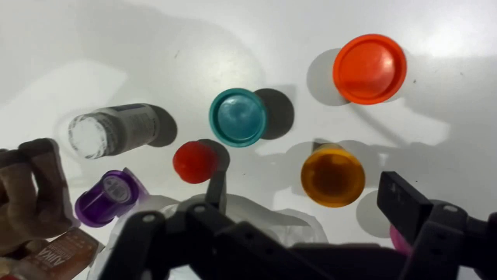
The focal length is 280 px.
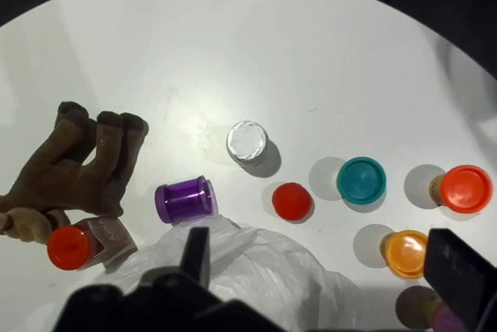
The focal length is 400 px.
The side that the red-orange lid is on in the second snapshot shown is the right.
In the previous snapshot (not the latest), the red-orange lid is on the right.
